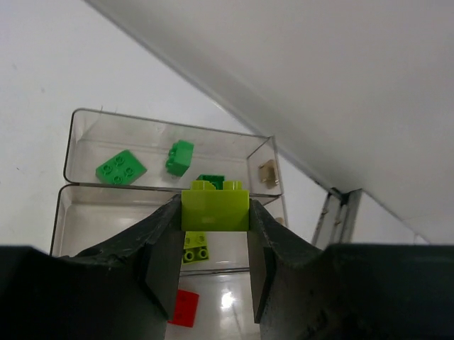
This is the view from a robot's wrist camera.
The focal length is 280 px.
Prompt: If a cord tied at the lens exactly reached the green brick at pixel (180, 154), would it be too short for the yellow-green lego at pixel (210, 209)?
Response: no

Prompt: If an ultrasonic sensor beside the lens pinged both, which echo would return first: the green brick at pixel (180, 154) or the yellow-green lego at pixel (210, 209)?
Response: the yellow-green lego

